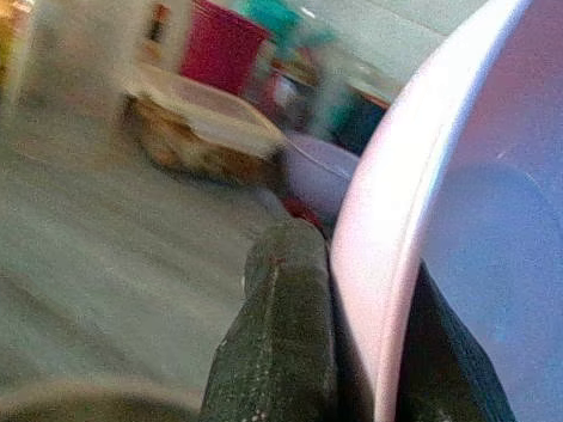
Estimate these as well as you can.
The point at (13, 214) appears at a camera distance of 13 inches.
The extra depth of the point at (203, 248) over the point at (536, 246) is 11 inches.
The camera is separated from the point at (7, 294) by 10 inches.
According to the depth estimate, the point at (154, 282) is 13 inches from the camera.
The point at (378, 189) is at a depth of 3 inches.
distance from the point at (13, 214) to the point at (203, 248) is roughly 6 inches
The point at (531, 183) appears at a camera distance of 5 inches.
